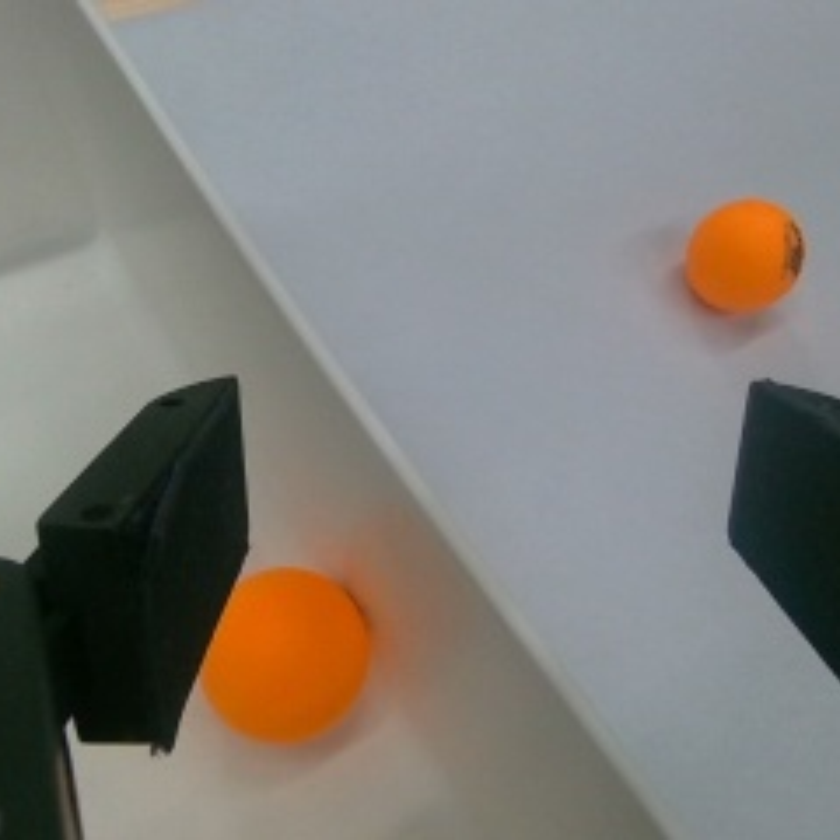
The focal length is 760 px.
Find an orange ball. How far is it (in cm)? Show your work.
Pixel: (285, 652)
Edge pixels: (263, 739), (318, 573)
Apparent size = sqrt((318 - 263)^2 + (739 - 573)^2) = 175 px
Actual size ≈ 4.0 cm
Distance = focal length * actual size / apparent size = 760 * 4.0 / 175 = 17.4 cm
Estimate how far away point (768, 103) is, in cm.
35.5
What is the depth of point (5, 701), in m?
0.05
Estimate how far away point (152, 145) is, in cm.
17.0
